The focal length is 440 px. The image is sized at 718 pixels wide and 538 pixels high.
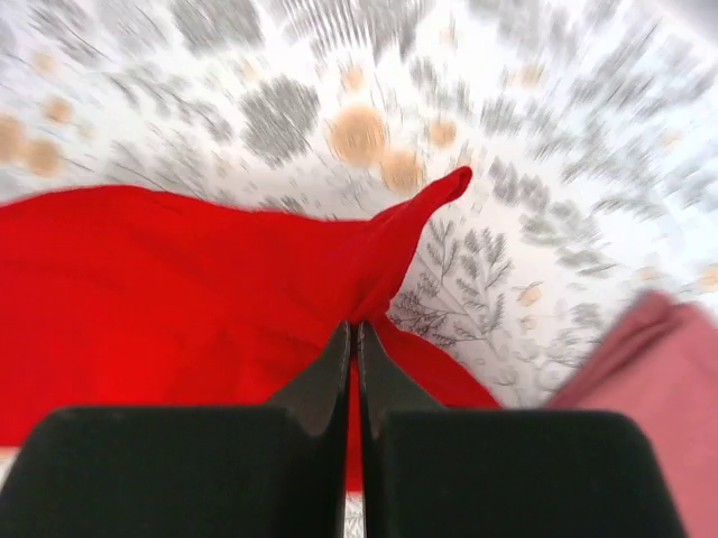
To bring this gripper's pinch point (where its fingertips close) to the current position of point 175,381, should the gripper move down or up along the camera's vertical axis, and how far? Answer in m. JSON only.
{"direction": "down", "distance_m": 0.045}

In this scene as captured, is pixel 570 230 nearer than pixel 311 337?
No

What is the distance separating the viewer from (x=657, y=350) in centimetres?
25.8

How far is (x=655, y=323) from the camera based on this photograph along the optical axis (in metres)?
0.270

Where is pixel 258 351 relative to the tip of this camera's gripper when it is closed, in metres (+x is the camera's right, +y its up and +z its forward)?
(-0.060, -0.028, 0.120)

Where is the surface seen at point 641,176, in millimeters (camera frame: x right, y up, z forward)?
(186, 64, 288)

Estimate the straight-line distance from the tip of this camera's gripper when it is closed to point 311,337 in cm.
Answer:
11.7

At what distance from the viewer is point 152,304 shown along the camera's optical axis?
271 mm

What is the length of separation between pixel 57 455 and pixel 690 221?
1.152 feet

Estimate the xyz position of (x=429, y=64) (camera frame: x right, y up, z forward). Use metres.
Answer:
(0.048, 0.145, 0.303)

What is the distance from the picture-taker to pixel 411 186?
0.307 metres

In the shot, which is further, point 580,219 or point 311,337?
point 580,219

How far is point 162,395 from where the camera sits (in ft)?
0.841

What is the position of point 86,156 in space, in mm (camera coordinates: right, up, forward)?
(-211, 91, 339)

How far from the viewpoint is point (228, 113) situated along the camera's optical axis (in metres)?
0.323

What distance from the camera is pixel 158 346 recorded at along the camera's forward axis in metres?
0.265

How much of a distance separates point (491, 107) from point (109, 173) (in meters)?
0.288

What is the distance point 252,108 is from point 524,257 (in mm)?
220

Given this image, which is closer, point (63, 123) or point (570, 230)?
point (570, 230)

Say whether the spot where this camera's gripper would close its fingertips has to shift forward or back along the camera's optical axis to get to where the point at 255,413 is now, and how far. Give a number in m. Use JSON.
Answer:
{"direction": "back", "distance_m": 0.116}

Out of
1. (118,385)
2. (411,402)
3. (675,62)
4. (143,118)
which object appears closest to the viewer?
(411,402)

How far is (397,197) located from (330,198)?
0.157ft

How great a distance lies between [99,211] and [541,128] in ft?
0.966

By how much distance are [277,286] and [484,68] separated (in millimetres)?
202

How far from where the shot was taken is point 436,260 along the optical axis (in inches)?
12.09

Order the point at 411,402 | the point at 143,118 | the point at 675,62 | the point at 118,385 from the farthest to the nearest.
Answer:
1. the point at 143,118
2. the point at 675,62
3. the point at 118,385
4. the point at 411,402

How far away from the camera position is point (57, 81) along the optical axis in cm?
34.0
